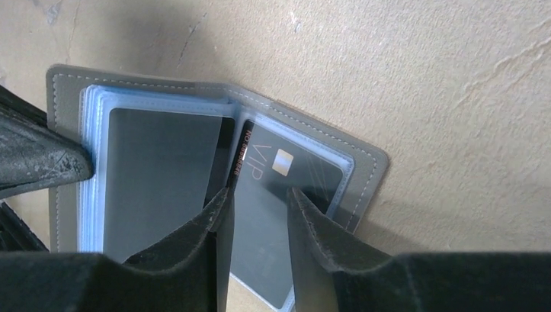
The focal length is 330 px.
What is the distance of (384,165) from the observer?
0.438ft

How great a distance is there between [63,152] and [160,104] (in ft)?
0.141

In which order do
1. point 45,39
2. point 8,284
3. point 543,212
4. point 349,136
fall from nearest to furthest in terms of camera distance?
1. point 8,284
2. point 543,212
3. point 349,136
4. point 45,39

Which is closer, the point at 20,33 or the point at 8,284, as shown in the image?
the point at 8,284

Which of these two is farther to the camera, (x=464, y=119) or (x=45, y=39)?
(x=45, y=39)

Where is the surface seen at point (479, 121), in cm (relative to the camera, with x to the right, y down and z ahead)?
(6.9, -1.2, 11.3)

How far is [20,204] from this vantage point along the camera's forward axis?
36.5 centimetres

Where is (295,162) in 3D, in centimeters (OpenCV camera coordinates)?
(0.9, 0.3, 15.2)

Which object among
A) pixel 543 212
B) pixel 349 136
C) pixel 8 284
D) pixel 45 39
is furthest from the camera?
pixel 45 39

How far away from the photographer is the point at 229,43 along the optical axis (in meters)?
0.161

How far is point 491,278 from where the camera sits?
0.033m

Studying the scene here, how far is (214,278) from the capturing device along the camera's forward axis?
8.5 cm

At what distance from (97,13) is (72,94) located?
0.371 ft

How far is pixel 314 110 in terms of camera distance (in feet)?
0.475

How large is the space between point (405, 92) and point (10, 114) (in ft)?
0.497

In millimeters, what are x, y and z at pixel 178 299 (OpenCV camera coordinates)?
(-16, 23, 52)

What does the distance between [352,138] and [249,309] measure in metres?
0.125

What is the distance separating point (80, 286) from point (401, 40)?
0.123 meters

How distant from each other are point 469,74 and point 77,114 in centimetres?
14.7

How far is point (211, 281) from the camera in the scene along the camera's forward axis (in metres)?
0.080

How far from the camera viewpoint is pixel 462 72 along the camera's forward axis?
11.3cm

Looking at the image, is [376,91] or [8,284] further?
[376,91]

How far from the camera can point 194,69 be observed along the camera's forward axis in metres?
0.176
